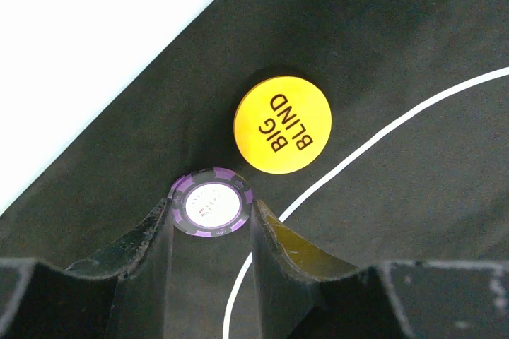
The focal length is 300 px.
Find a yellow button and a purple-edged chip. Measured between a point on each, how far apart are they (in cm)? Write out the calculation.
Yellow button: pixel (282, 120), depth ≈ 15.3 cm
Purple-edged chip: pixel (209, 193), depth ≈ 14.9 cm
Gap across the image ≈ 5.2 cm
Depth gap = 15.3 - 14.9 = 0.4 cm
Straight-line distance = √(gap across the image² + depth gap²) = √(5.2² + 0.4²) = 5.2 cm
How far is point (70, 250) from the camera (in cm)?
17.3
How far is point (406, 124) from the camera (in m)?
0.17
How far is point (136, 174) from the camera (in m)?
0.16
